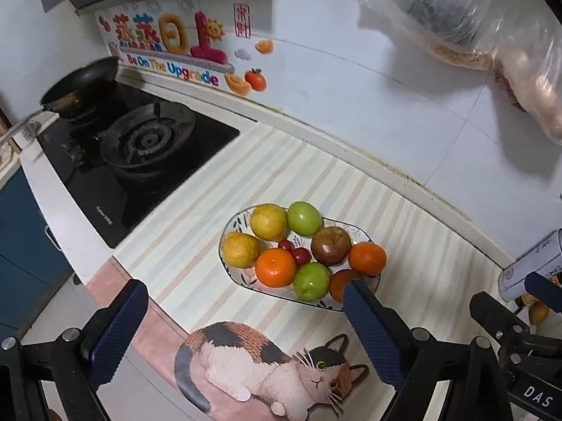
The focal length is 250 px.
1. Is the dark reddish apple more than 3.2 cm in width?
yes
2. Which one is deeper in the image, the gas stove or the dark reddish apple?
the gas stove
3. At what distance from the camera does the patterned oval plate appear, in cm?
around 44.4 cm
4. How far from the gas stove at [143, 143] is the patterned oval plate at [232, 224], in cm?
around 33.3 cm
